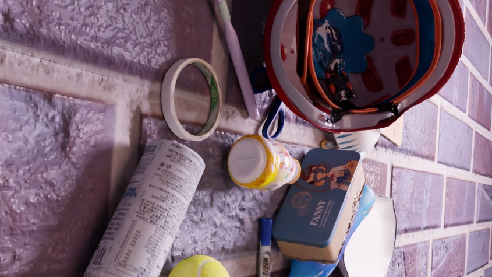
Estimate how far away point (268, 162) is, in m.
0.613
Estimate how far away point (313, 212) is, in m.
0.712
